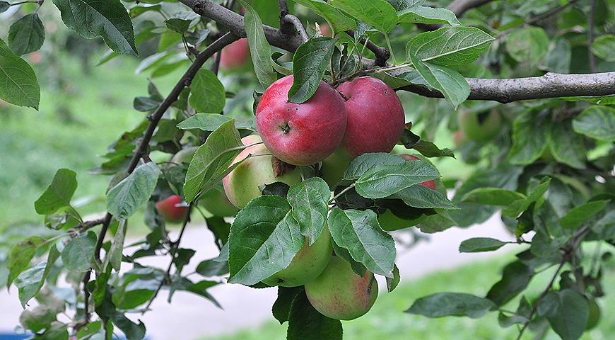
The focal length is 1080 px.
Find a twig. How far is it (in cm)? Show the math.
Location: (172, 258)
Opposite edges: (141, 314), (191, 203)
Size in the image = sqrt((191 - 141)^2 + (314 - 203)^2) = 122 px
Physical size: about 13.3 cm
Distance = focal length * physical size / size in the image = 1080 * 13.3 / 122 = 117.7 cm
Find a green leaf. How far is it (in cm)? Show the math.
Location: (262, 240)
Opposite edges: (240, 282), (284, 198)
Size in the image = sqrt((284 - 240)^2 + (282 - 198)^2) = 95 px
Physical size: about 7.3 cm
Distance = focal length * physical size / size in the image = 1080 * 7.3 / 95 = 83.0 cm
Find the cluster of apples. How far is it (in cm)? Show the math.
Location: (309, 145)
Opposite edges: (312, 304), (322, 81)
Size in the image = sqrt((322 - 312)^2 + (304 - 81)^2) = 223 px
Physical size: about 18.0 cm
Distance = focal length * physical size / size in the image = 1080 * 18.0 / 223 = 87.2 cm
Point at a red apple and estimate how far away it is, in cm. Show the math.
Location: (301, 123)
Opposite edges: (256, 115), (343, 132)
Size in the image = sqrt((343 - 256)^2 + (132 - 115)^2) = 89 px
Physical size: about 7.0 cm
Distance = focal length * physical size / size in the image = 1080 * 7.0 / 89 = 84.9 cm
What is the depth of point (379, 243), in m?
0.81
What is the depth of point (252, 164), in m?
0.91
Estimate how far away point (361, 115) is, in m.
0.86
